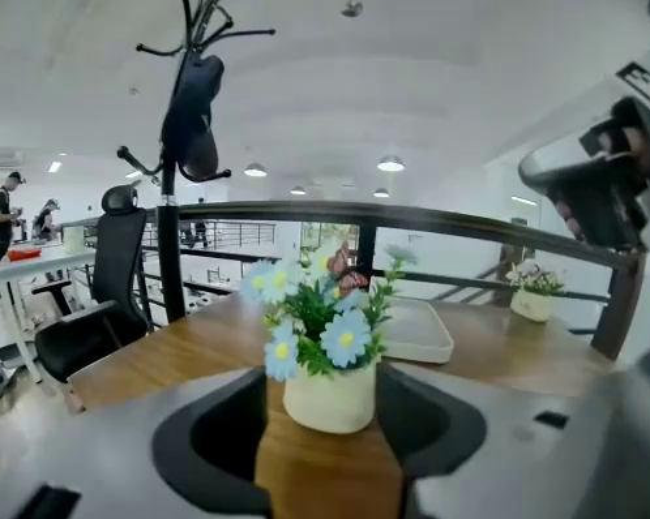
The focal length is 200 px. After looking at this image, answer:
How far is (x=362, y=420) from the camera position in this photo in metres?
0.157

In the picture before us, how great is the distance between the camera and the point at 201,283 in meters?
0.896

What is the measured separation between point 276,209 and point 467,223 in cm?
68.4

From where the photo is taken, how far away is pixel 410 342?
31.0cm

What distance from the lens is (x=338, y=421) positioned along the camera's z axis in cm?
15.1

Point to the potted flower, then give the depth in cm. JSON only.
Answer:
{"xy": [329, 400], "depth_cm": 15.1}

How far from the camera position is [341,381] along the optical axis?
14.9cm

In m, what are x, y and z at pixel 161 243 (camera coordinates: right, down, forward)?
(-0.343, -0.039, 0.341)

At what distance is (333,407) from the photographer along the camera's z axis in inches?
5.92

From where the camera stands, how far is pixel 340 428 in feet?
0.494

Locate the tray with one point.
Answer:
(424, 330)

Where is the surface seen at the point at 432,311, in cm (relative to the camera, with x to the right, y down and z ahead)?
(25.6, 11.9, 42.7)

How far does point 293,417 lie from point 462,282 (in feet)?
2.389

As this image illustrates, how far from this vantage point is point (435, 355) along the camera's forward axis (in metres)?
0.269
